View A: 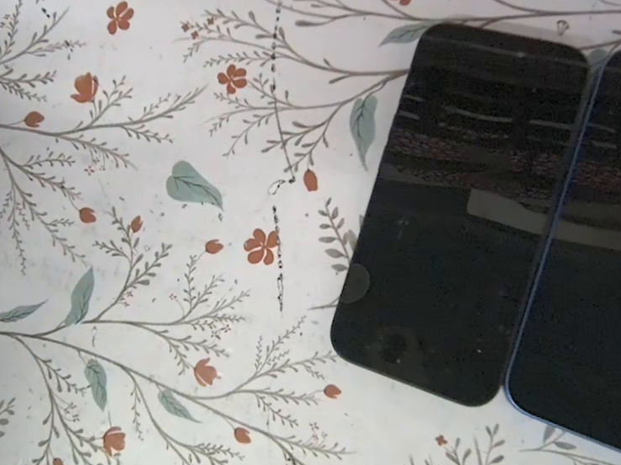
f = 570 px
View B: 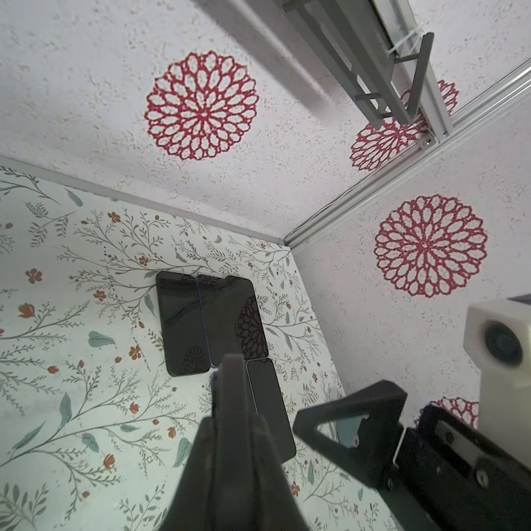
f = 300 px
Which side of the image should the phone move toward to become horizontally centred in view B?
right

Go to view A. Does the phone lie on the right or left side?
right

